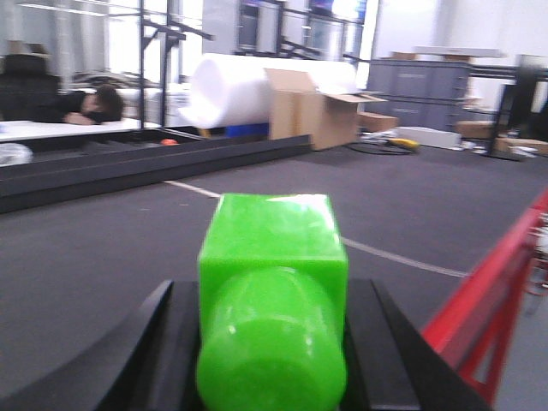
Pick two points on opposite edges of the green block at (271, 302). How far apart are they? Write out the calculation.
True size: about 3.3 cm
Endpoints: (199, 302), (346, 303)
Size in pixels = sqrt((346 - 199)^2 + (303 - 302)^2) = 147 px
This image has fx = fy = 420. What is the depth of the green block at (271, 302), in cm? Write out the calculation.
Depth = focal length * true size / size in pixels = 420 * 3.3 / 147 = 9.4 cm
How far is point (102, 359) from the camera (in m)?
0.082
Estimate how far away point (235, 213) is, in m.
0.114
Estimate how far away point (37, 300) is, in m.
0.649
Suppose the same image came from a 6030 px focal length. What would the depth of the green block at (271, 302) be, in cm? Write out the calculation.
Depth = focal length * true size / size in pixels = 6030 * 3.3 / 147 = 135.4 cm
